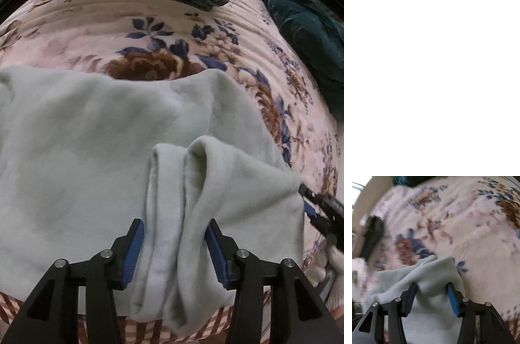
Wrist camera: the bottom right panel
the spot at (x=441, y=299) vs the spot at (x=490, y=224) nearer: The spot at (x=441, y=299)
the spot at (x=430, y=290) / the spot at (x=446, y=290) distance: 1 inch
the pants at (x=434, y=274) distance from lens: 5 inches
